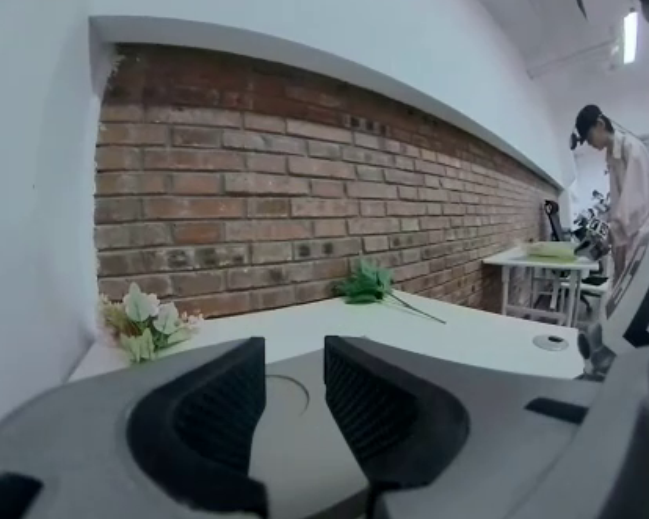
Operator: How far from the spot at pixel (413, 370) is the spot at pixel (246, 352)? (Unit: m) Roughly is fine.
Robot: Roughly 0.07 m
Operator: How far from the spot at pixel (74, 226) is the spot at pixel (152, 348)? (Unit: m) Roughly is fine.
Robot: Roughly 0.28 m
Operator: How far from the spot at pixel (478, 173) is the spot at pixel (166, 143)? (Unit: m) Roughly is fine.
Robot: Roughly 1.50 m
